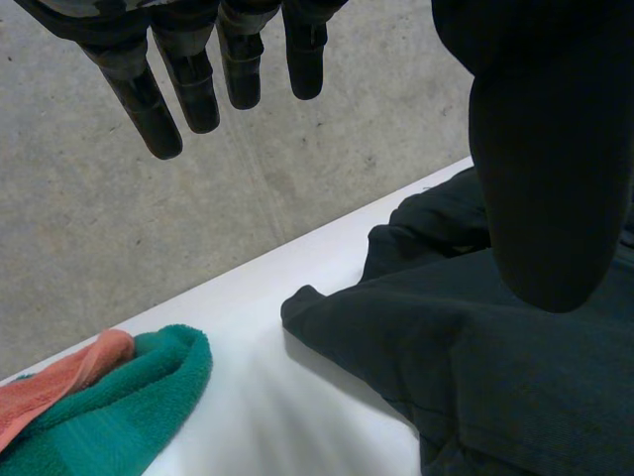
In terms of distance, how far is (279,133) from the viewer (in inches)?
25.50

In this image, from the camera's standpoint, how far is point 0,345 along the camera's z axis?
524mm

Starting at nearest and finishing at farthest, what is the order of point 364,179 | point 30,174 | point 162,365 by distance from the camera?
point 162,365, point 30,174, point 364,179

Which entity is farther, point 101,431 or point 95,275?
point 95,275

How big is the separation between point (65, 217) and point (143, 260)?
117 mm

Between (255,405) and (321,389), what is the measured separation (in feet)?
0.168

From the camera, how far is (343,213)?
71.9cm

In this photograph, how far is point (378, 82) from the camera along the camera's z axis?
0.713 m

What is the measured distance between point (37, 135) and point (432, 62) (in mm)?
677

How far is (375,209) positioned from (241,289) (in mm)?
281

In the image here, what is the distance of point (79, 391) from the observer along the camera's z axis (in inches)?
11.61

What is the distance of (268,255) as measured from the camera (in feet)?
2.107

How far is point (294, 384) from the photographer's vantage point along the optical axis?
28.8 cm

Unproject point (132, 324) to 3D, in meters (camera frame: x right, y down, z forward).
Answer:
(-0.267, 0.120, 0.556)

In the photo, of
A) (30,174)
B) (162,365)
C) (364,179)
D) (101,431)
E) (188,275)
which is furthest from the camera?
(364,179)

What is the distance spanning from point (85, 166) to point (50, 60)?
138 mm

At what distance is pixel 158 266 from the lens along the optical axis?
595 mm

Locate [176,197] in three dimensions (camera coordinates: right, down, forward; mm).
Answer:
(-216, -67, 594)

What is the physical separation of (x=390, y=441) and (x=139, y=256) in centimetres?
49.0

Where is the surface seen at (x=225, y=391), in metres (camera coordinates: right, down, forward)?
(-0.074, 0.120, 0.310)

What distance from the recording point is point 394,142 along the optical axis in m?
0.746

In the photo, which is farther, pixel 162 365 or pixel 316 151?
pixel 316 151

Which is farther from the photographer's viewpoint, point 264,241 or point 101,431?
point 264,241
